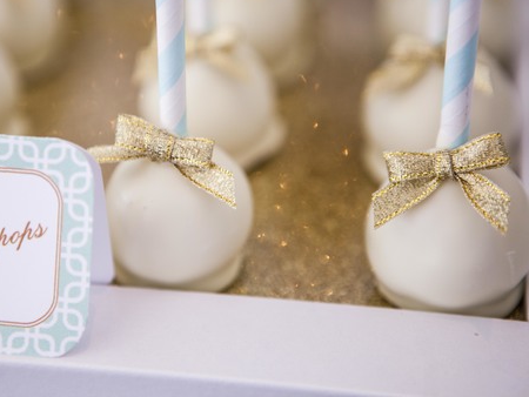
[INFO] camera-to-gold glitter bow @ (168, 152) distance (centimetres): 35
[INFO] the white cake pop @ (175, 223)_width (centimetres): 4
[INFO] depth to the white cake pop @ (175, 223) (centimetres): 35
